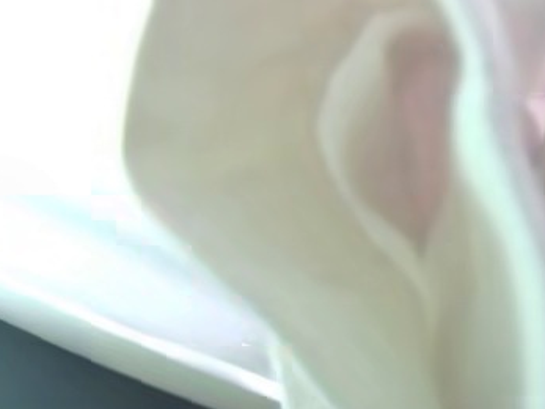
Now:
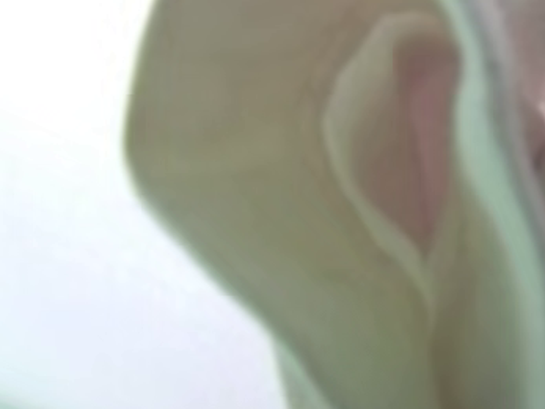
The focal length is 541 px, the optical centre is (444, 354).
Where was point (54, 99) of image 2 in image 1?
out of view
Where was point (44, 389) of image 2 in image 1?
[97, 152]
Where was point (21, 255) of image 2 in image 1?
out of view
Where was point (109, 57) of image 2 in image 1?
out of view
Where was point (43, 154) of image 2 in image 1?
out of view
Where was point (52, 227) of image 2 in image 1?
out of view
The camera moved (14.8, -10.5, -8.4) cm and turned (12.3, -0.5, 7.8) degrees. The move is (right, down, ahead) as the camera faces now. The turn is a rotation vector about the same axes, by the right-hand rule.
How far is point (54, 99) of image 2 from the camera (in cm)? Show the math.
Same point in image 1: out of view, so can't triangulate
Depth by eye ≈ 23.7 cm
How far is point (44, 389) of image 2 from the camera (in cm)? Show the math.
Same point in image 1: (97, 152)
Lens distortion: too large to triangulate
Depth by eye ≈ 56.5 cm
